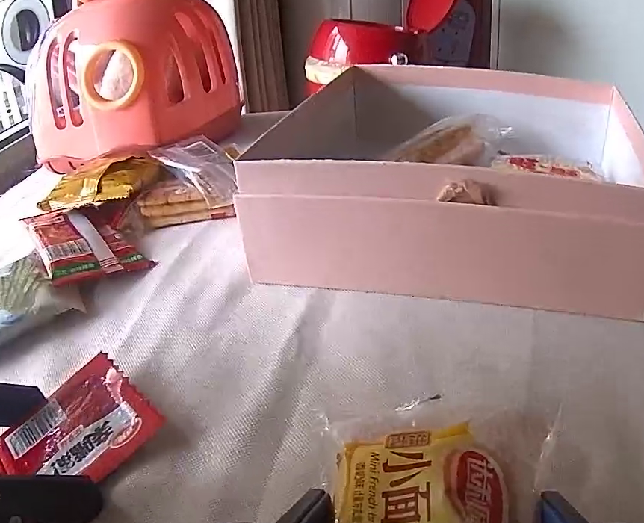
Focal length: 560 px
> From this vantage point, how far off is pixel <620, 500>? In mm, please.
150 millimetres
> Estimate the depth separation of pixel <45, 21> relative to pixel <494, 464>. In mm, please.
1051 millimetres
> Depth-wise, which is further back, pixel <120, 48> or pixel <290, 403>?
Pixel <120, 48>
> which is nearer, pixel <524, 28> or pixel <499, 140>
Pixel <499, 140>
